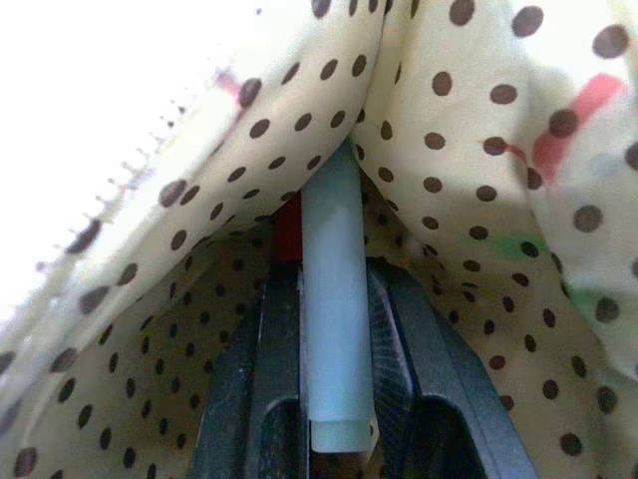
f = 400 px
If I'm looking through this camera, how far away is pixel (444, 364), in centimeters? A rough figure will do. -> around 6 centimeters
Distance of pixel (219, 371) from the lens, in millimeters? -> around 64 millimeters
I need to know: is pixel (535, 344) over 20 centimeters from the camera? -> no
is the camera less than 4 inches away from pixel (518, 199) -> yes
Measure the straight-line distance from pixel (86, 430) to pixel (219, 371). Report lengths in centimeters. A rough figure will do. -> around 3 centimeters
